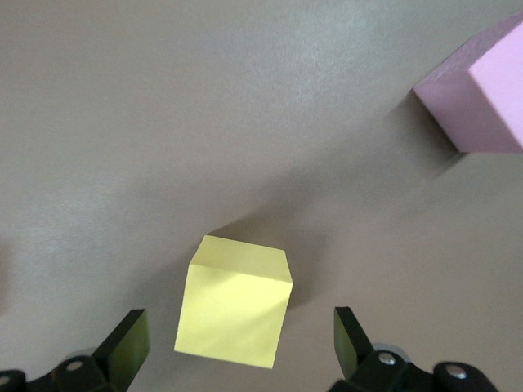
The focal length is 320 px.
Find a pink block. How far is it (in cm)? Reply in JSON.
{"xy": [472, 93], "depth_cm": 18.0}
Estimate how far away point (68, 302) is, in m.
0.25
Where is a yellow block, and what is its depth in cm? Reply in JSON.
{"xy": [239, 283], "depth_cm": 17.4}
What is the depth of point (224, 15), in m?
0.21
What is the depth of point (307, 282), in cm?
25.3
